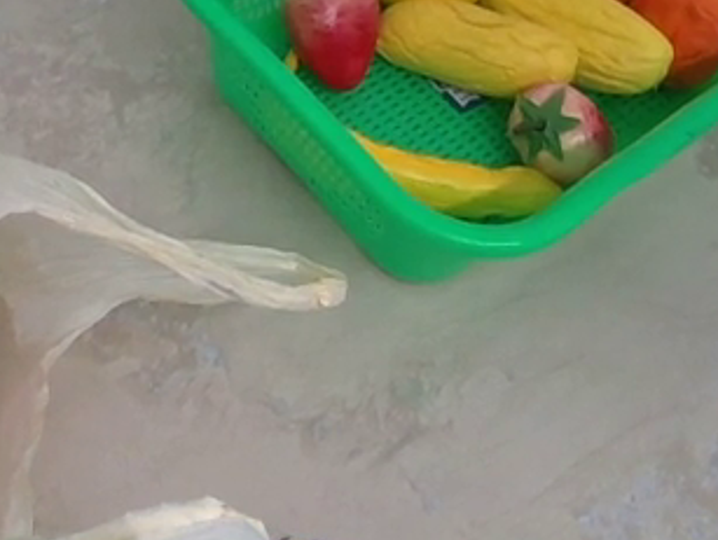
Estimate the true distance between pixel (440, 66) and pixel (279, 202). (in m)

0.136

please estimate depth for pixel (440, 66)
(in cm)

56.6

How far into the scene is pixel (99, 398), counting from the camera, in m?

0.430

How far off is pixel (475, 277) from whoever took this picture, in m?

0.526

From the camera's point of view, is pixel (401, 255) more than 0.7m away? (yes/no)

No.

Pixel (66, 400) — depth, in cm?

42.4

